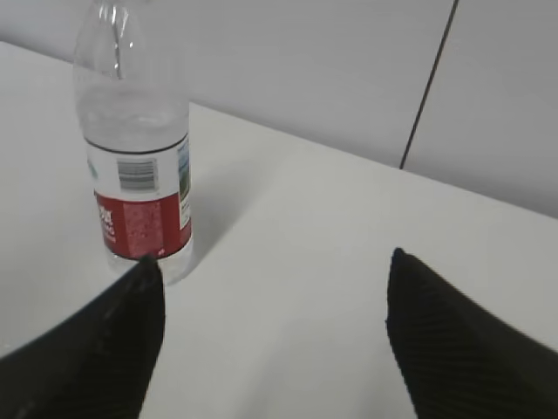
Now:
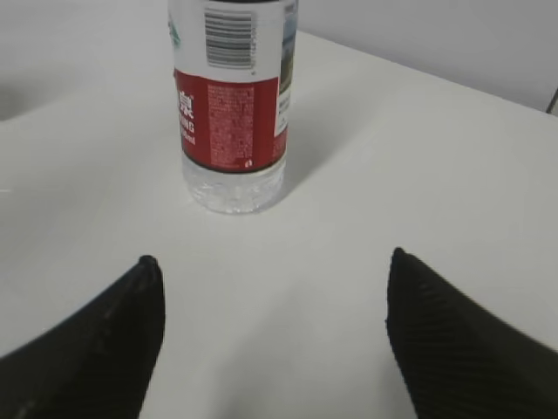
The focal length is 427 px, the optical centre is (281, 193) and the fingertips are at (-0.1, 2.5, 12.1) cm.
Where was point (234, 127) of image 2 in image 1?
[147, 229]
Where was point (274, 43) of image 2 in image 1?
[171, 172]
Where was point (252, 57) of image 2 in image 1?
[156, 184]
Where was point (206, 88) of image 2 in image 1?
[122, 206]
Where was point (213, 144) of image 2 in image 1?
[130, 242]
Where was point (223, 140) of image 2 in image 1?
[138, 238]
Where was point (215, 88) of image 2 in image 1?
[129, 205]
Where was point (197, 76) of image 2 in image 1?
[114, 198]
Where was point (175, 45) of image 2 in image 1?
[94, 176]
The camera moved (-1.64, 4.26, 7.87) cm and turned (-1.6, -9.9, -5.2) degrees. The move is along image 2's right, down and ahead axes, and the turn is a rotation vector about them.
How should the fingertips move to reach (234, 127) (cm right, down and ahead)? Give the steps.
Match in image 1: (147, 229)
Lens distortion: small
Corrected for the turn = (147, 229) rotated by (1.6, 9.9, 5.2) degrees = (223, 207)
Parallax in y = 207 − 127 = 80 px
Pixels from centre = 207 − 193 = 14 px
Depth = (focal length × move down − pixels from centre × move ahead) ÷ parallax = (427 × 4.26 − 14 × 7.87) ÷ 80 = (1819.02 − 110.18) ÷ 80 = 1708.84 ÷ 80 = 21.4 cm
Right of the camera = (x − centre x) × depth ÷ focal length = (234 − 281) × 21.4 ÷ 427 = -2.4 cm
Down from the camera = (y − centre y) × depth ÷ focal length = (127 − 193) × 21.4 ÷ 427 = -3.3 cm
From the fingertips = (right, down, depth) − fingertips = (-2.4, -3.3, 21.4) − (-0.1, 2.5, 12.1) = (-2.3, -5.8, 9.3) cm
Would the fingertips close on that exact spot? no
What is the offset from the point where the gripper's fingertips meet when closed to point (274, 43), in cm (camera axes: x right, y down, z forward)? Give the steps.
Match in image 1: (171, 172)
Lens distortion: small
Corrected for the turn = (171, 172) rotated by (1.6, 9.9, 5.2) degrees = (250, 154)
Parallax in y = 154 − 43 = 111 px
Pixels from centre = 154 − 193 = -39 px
Depth = (focal length × move down − pixels from centre × move ahead) ÷ parallax = (427 × 4.26 − (-39) × 7.87) ÷ 111 = (1819.02 − (-306.93)) ÷ 111 = 2125.95 ÷ 111 = 19.2 cm
Right of the camera = (x − centre x) × depth ÷ focal length = (274 − 281) × 19.2 ÷ 427 = -0.3 cm
Down from the camera = (y − centre y) × depth ÷ focal length = (43 − 193) × 19.2 ÷ 427 = -6.7 cm
From the fingertips = (right, down, depth) − fingertips = (-0.3, -6.7, 19.2) − (-0.1, 2.5, 12.1) = (-0.2, -9.2, 7.1) cm
Would the fingertips close on that exact spot? no
